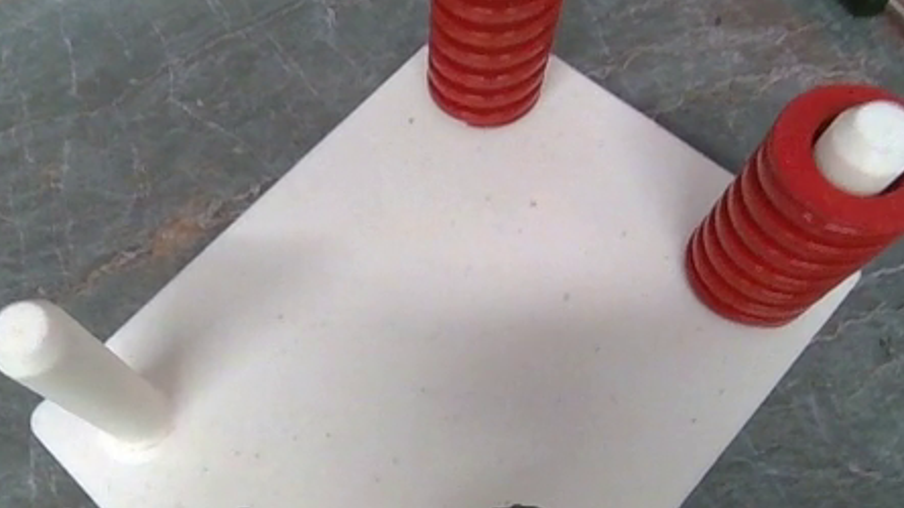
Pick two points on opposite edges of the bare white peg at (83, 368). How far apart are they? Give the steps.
Real size ≈ 1.4 cm
Opposite edges: (61, 408), (100, 341)
Size in the image = √((100 - 61)² + (408 - 341)²) = 78 px
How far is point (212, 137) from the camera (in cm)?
22.1
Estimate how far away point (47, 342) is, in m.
0.127
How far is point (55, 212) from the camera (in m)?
0.216
